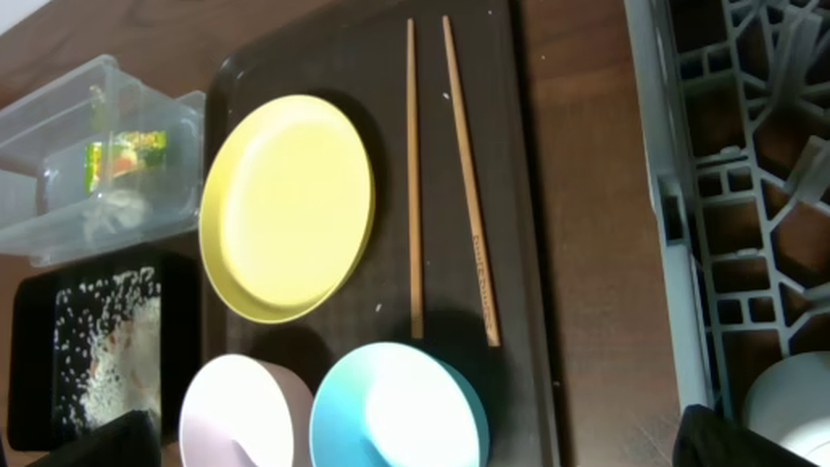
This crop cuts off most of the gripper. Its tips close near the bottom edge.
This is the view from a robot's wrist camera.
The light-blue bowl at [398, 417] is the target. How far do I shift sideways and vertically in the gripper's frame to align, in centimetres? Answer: left by 0.6 centimeters, then down by 17.4 centimeters
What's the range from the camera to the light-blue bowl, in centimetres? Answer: 35.9 centimeters
